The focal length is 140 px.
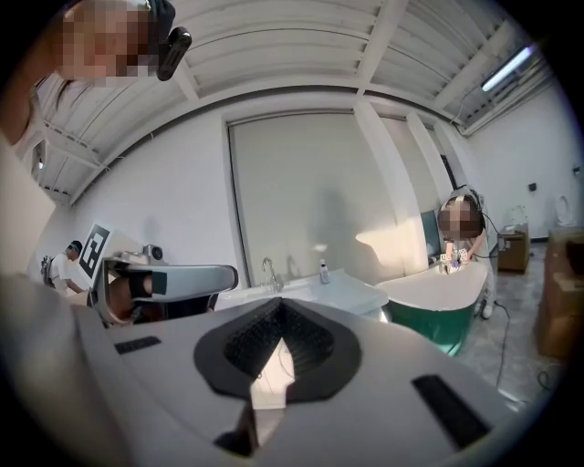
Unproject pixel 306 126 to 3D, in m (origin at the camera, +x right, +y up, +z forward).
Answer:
(0.191, 1.113, 1.229)

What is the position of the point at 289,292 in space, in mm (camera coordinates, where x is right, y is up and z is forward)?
(11, -379, 829)

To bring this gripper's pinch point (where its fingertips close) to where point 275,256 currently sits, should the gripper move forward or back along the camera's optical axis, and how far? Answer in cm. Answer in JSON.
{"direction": "forward", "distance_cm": 97.8}

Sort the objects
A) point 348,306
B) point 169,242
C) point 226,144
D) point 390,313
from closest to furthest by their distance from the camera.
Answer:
point 348,306 < point 390,313 < point 169,242 < point 226,144

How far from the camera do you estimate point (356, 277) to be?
109.7 cm

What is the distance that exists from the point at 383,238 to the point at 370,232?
0.158m

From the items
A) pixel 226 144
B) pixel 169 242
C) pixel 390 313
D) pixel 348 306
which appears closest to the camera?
pixel 348 306

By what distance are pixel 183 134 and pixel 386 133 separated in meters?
2.077

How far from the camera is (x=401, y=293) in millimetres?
744

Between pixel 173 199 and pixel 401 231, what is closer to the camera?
pixel 173 199

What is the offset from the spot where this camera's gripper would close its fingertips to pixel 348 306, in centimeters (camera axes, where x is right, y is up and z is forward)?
(23.6, -23.1, 35.7)

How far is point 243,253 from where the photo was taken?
3.580ft

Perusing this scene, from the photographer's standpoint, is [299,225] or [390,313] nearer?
[390,313]

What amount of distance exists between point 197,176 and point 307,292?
1216 millimetres

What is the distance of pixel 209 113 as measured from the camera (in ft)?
3.398

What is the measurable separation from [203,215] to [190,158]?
578mm

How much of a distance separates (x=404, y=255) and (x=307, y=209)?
42.49 inches

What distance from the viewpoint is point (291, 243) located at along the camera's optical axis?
1102mm

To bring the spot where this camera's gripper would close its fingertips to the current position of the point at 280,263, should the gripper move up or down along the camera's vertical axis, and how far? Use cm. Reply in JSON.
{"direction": "down", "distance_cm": 19.2}

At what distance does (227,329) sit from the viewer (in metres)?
0.063

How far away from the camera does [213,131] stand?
3.334 ft

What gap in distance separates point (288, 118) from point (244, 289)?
1.695 metres

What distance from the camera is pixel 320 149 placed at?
120.7cm

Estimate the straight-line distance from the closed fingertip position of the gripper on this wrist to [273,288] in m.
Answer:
0.823

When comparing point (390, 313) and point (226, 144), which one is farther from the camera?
point (226, 144)

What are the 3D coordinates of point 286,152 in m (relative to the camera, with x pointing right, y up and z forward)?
(-0.017, 0.746, 1.184)

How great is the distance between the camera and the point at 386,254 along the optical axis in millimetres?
1132
